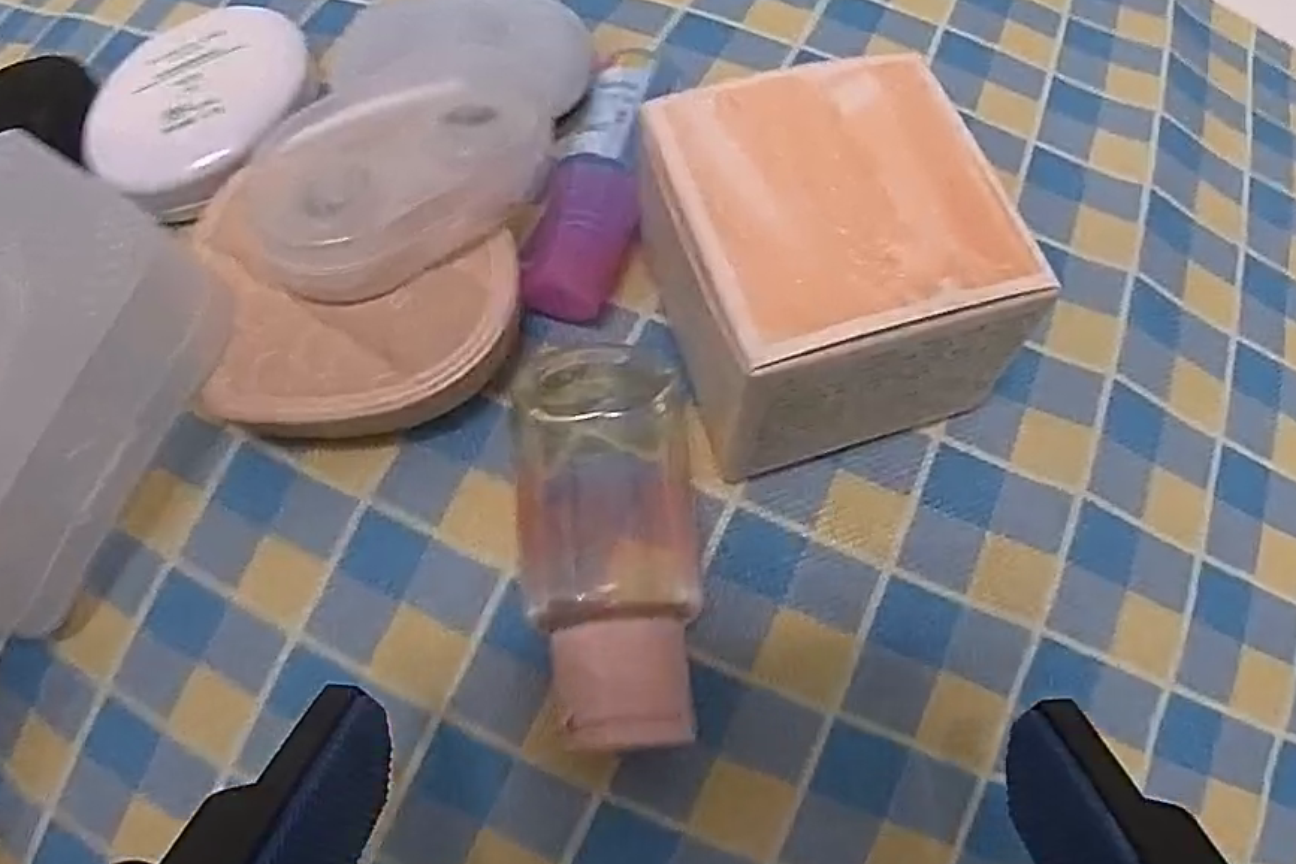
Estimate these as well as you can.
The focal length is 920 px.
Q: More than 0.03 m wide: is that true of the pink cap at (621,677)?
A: Nope
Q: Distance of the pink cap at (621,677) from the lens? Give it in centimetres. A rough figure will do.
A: 13
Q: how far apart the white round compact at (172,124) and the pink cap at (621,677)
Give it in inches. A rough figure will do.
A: 6
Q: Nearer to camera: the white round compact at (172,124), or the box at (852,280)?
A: box
